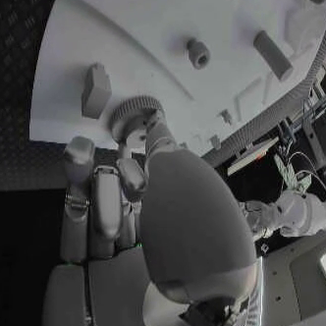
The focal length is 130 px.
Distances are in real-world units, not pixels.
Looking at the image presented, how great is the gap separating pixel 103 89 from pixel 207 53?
0.07 m

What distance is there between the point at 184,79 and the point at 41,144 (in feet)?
0.50

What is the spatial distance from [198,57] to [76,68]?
0.08 metres

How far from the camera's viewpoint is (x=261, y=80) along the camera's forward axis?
0.16m

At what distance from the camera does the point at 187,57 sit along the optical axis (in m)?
0.09

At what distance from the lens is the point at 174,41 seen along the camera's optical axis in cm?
7.2

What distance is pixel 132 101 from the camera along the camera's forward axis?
113 millimetres

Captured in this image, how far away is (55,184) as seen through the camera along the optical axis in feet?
0.56

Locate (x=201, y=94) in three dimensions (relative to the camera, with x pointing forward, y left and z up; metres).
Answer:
(0.133, -0.042, 0.059)

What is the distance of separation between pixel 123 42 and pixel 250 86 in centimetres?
18.7

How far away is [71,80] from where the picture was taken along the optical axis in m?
0.07

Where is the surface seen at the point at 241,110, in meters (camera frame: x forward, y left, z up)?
(0.218, -0.150, 0.080)

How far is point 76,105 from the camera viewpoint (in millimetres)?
91

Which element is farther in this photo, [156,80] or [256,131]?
[256,131]

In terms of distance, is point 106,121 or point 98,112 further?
point 106,121

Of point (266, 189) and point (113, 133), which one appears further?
point (266, 189)

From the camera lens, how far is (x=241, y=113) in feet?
0.75
